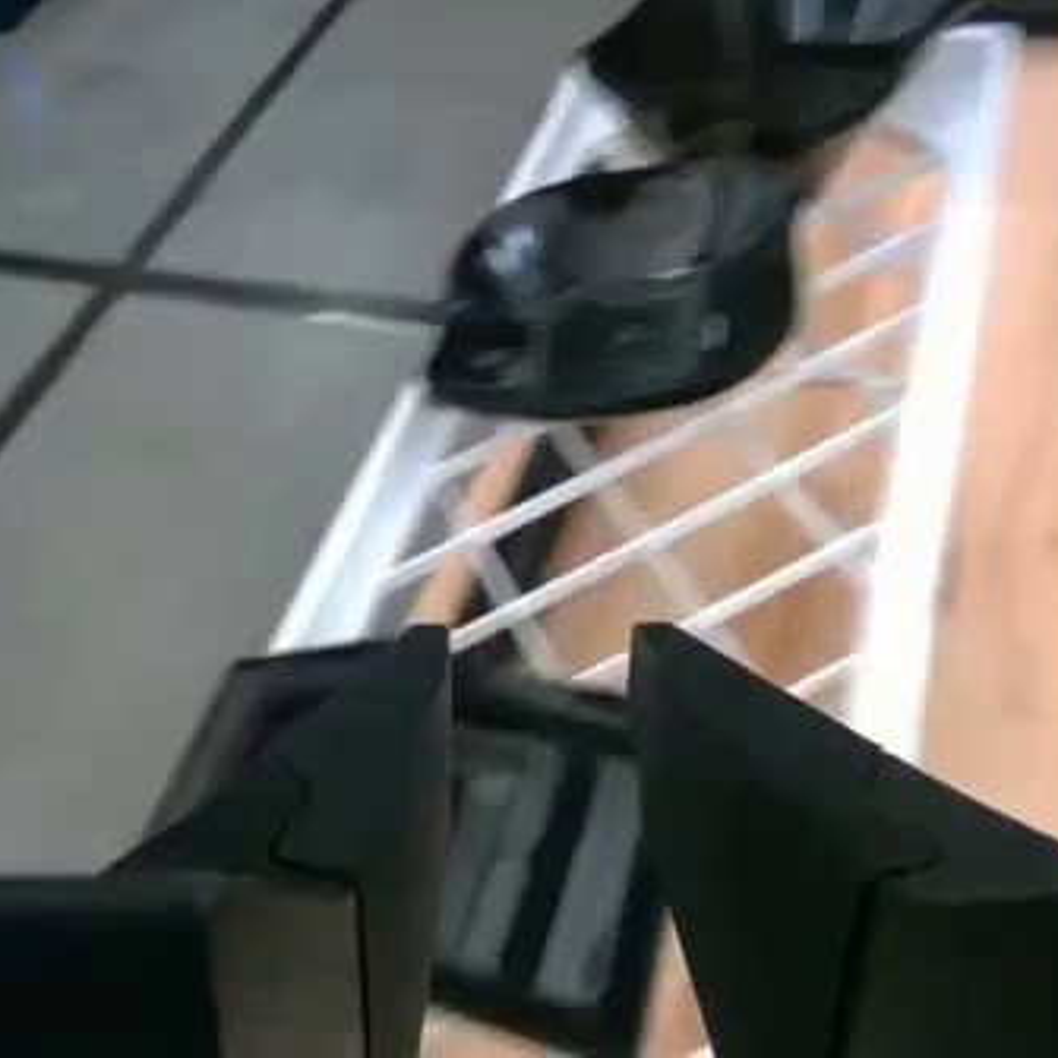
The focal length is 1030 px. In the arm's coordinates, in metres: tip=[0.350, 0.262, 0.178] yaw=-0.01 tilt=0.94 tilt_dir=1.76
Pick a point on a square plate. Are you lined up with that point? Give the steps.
Square plate: at (525, 873)
Going straight down, the gripper lands at: (638, 868)
Offset right in the image ~ -0.021 m
Offset up in the image ~ 0.000 m
Image right, in the arm's axes = (cos(yaw), sin(yaw)) = (cos(-0.01), sin(-0.01)) = (1.000, -0.010)
Image up, in the arm's axes = (-sin(yaw), cos(yaw)) = (0.010, 1.000)
Move = offset right * image right + offset up * image up = -0.021 * (1.000, -0.010) + 0.000 * (0.010, 1.000) = (-0.021, 0.000) m
Goal = tip + move = (0.350, 0.262) + (-0.021, 0.000) = (0.329, 0.262) m
Distance to move = sqrt((-0.021)**2 + 0.000**2) = 0.021 m
Lined up (within 0.02 m)? 0.021 >= 0.02, so no
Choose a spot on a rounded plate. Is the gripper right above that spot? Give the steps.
Rounded plate: at (620, 285)
Going straight down, the gripper lands at: (638, 868)
Offset right in the image ~ 0.009 m
Offset up in the image ~ 0.144 m
Image right, in the arm's axes = (cos(yaw), sin(yaw)) = (cos(-0.01), sin(-0.01)) = (1.000, -0.010)
Image up, in the arm's axes = (-sin(yaw), cos(yaw)) = (0.010, 1.000)
Move = offset right * image right + offset up * image up = 0.009 * (1.000, -0.010) + 0.144 * (0.010, 1.000) = (0.010, 0.144) m
Goal = tip + move = (0.350, 0.262) + (0.010, 0.144) = (0.360, 0.406) m
Distance to move = sqrt(0.010**2 + 0.144**2) = 0.144 m
Lined up (within 0.02 m)? 0.144 >= 0.02, so no
